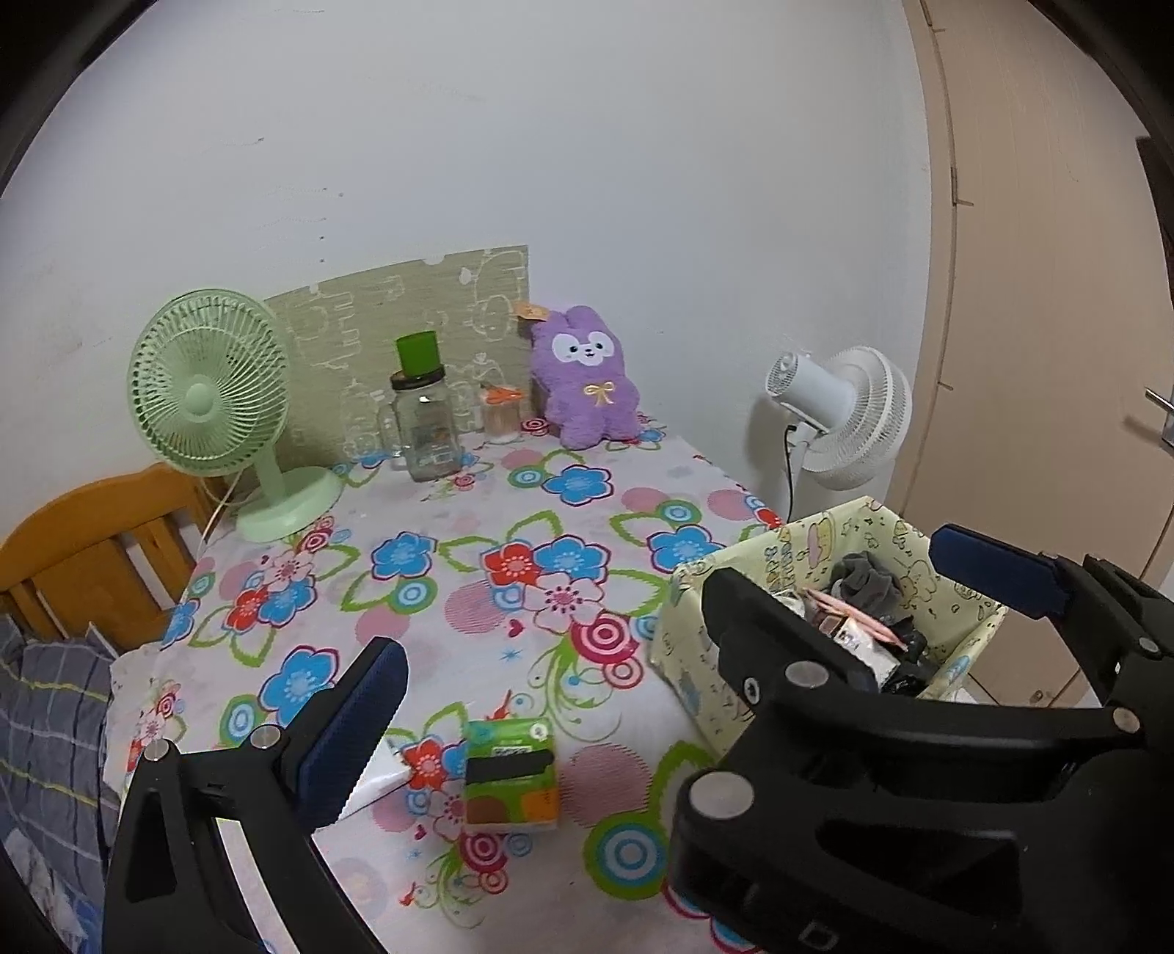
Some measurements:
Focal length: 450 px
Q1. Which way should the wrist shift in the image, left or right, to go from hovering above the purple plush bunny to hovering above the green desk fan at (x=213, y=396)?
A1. Left.

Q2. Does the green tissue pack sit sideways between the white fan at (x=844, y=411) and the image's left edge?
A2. Yes.

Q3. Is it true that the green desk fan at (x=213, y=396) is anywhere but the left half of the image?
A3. No.

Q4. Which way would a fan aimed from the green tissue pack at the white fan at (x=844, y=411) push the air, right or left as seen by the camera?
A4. Right.

